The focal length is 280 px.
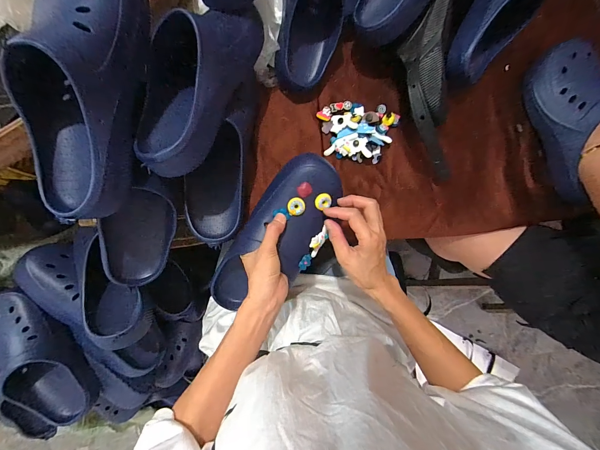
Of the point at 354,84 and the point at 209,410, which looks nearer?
the point at 209,410

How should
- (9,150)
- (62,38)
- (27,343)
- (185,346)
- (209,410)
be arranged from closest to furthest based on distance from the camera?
(62,38)
(209,410)
(9,150)
(27,343)
(185,346)

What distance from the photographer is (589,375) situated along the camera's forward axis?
1189 mm

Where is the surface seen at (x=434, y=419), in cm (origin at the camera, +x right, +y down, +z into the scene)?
(11.4, 16.6, 23.9)

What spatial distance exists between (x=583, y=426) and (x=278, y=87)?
1.834m

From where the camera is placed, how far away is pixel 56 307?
1.646 ft

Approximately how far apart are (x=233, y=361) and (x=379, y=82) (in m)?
0.532

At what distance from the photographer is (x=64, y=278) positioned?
50.9cm

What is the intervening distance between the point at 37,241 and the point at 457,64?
1.107m

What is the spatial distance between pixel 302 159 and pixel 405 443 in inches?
13.11

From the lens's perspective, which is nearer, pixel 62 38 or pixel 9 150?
pixel 62 38

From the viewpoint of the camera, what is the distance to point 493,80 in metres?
0.561

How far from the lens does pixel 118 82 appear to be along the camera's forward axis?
0.947ft

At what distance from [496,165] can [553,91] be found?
0.173 meters

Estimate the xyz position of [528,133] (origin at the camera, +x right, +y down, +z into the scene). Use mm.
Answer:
(449, -180, 552)

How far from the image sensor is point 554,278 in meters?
0.533

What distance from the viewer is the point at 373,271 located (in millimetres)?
377

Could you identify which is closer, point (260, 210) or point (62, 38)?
point (62, 38)

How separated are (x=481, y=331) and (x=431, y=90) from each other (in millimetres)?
1138

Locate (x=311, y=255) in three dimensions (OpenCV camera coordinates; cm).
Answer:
(1.8, 4.8, 43.8)

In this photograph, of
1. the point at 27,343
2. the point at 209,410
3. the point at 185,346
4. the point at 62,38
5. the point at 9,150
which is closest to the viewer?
the point at 62,38

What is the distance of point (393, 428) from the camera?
21.3 cm

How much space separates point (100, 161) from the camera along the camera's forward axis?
0.288 meters
